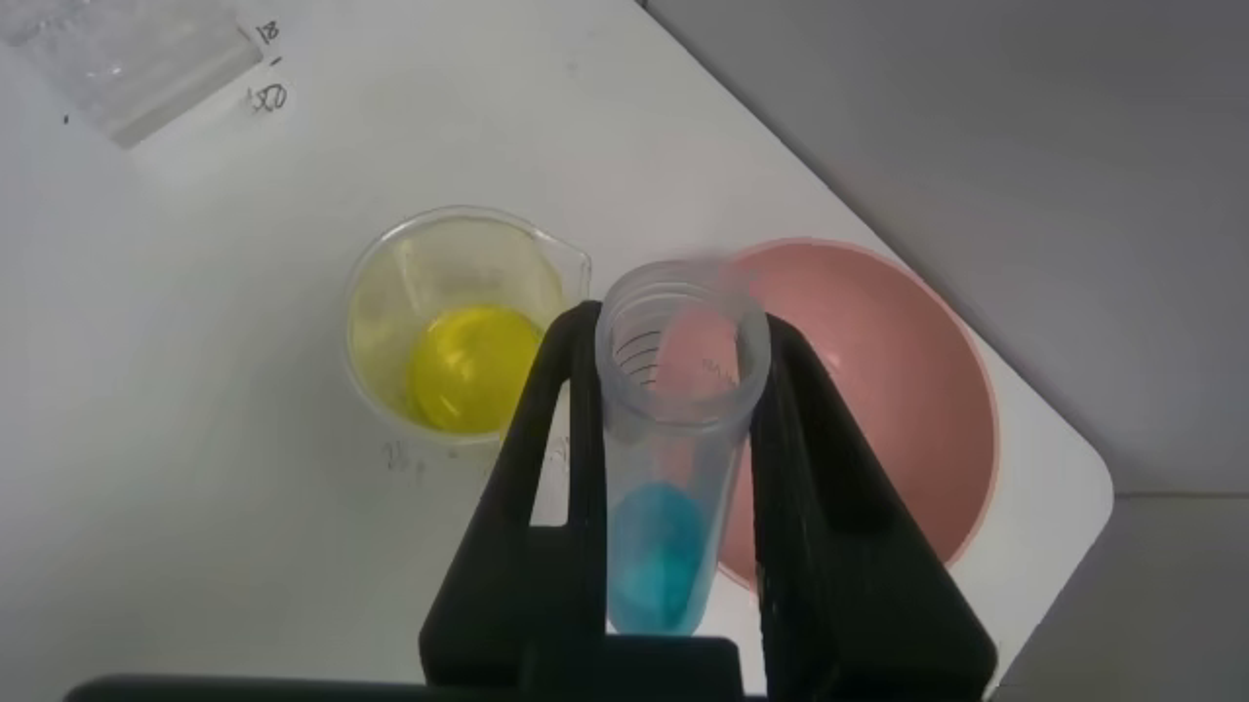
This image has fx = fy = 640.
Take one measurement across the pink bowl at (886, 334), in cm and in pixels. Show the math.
True size: about 12.9 cm
Opposite edges: (808, 239), (990, 496)
Size in the image = sqrt((990 - 808)^2 + (496 - 239)^2) = 315 px
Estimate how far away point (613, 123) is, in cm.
35.0
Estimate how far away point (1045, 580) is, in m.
0.336
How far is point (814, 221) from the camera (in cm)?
35.6
